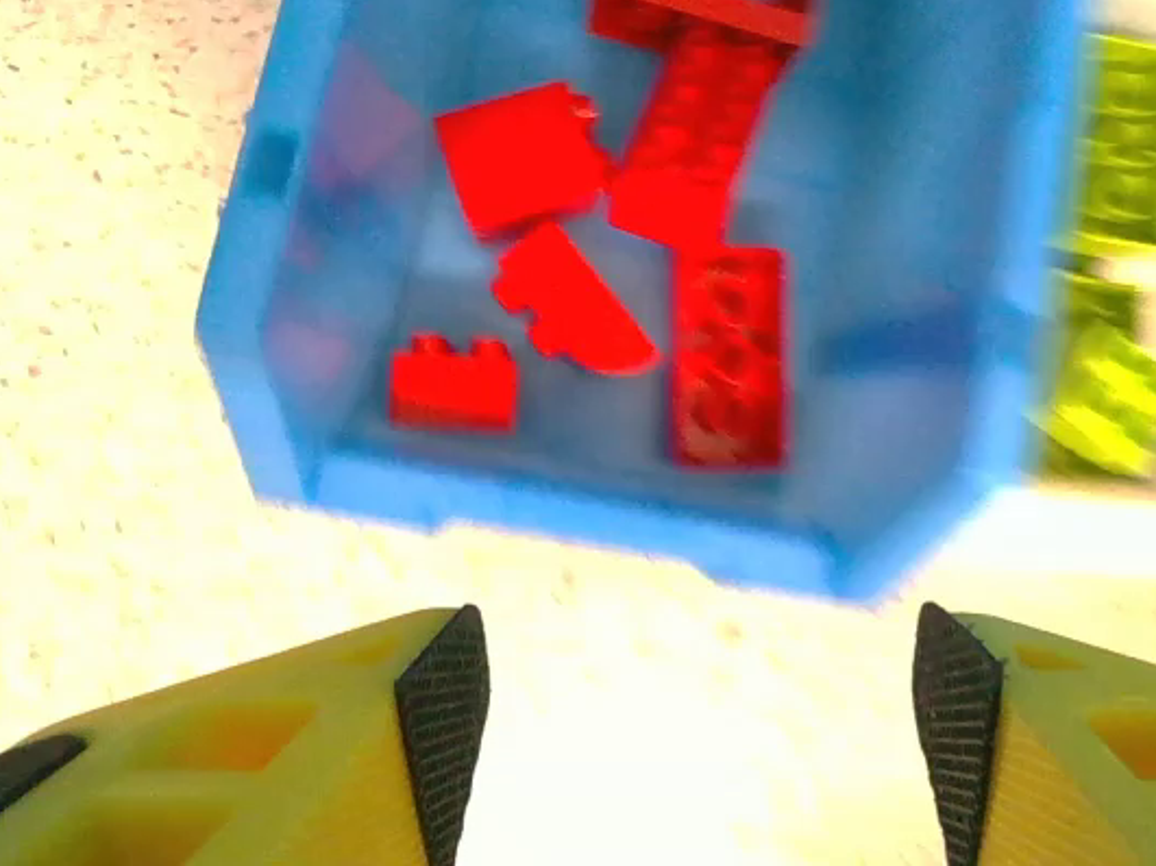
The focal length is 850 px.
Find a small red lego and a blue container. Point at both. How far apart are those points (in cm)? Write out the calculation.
Small red lego: pixel (582, 323), depth ≈ 22.9 cm
Blue container: pixel (911, 157), depth ≈ 22.7 cm
Difference across the image ≈ 9.9 cm
Depth difference = 22.9 - 22.7 = 0.2 cm
Distance = √(difference across the image² + depth difference²) = √(9.9² + 0.2²) = 9.9 cm
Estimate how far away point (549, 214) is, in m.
0.235
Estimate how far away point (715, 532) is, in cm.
20.7
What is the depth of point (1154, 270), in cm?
29.6
